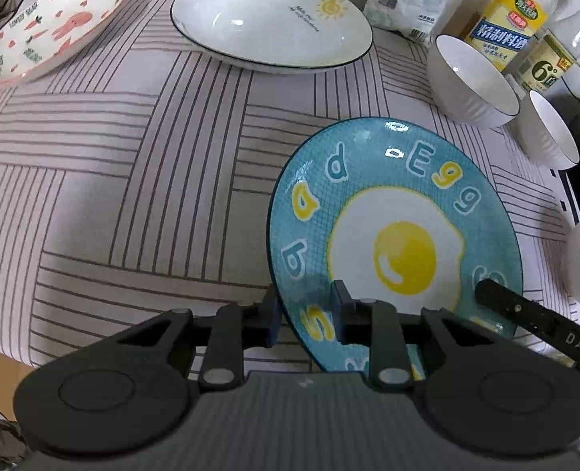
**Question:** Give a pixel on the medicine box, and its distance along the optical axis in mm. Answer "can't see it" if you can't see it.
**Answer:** can't see it

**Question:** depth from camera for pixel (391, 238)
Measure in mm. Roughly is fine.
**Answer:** 200 mm.

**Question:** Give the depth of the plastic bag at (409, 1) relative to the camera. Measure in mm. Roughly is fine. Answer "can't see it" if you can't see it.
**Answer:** 255 mm.

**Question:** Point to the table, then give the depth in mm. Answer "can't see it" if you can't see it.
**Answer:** (120, 181), 181 mm

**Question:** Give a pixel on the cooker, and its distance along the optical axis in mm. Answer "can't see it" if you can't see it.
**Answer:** can't see it

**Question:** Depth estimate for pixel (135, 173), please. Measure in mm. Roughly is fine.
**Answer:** 186 mm.

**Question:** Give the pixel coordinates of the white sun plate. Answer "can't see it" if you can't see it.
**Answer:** (272, 25)

